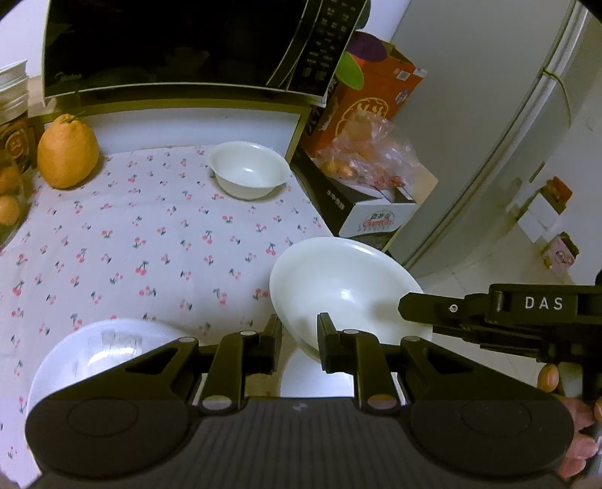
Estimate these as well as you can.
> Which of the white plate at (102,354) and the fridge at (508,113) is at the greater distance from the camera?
the fridge
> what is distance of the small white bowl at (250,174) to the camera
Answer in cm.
40.1 centimeters
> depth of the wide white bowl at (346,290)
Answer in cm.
21.3 centimeters
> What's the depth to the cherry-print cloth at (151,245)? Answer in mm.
272 millimeters
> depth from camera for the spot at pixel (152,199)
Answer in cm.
31.2 centimeters
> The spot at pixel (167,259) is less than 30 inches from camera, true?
yes
